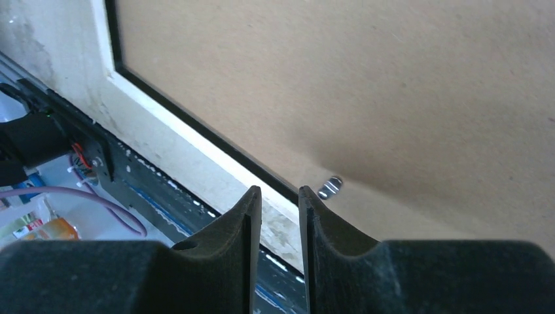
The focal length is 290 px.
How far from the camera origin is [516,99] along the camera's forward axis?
0.101m

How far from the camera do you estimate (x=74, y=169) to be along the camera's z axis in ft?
1.479

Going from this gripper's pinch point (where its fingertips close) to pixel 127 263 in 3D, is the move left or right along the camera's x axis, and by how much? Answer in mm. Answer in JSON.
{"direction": "left", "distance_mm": 16}

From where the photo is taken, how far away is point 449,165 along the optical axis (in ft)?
0.410

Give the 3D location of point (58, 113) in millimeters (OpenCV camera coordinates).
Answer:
(-291, -63, 364)

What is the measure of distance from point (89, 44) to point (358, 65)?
0.859 feet

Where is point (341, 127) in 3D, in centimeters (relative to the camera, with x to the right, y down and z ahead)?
(3.0, -1.8, 14.5)

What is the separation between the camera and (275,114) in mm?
166

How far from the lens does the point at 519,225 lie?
12.3 centimetres

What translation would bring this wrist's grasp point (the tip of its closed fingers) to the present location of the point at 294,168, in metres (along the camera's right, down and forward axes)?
(0.009, -0.011, 0.029)

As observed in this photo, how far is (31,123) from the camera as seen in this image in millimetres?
350

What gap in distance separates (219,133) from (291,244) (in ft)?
0.347

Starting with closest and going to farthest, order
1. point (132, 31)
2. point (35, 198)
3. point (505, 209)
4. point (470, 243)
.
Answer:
point (470, 243) → point (505, 209) → point (132, 31) → point (35, 198)

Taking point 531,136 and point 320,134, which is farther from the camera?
point 320,134

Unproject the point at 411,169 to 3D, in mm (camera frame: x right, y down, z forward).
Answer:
(61, 3, 135)

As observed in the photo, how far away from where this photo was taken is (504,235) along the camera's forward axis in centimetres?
12.9

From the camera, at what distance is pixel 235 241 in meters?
0.078

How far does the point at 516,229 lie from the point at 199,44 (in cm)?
19.2

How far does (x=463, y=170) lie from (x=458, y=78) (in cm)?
4.1

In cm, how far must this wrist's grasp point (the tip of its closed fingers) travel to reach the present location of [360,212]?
5.3

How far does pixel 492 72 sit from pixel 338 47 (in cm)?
6.0

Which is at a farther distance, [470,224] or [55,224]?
[55,224]

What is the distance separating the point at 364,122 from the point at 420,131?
2.5 cm

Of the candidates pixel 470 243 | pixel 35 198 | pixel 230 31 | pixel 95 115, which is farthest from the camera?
pixel 35 198

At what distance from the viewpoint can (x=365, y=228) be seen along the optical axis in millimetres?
172

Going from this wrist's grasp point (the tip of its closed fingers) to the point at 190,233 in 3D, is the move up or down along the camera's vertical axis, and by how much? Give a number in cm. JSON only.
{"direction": "down", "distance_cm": 6.9}

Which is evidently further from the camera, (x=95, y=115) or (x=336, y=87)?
(x=95, y=115)
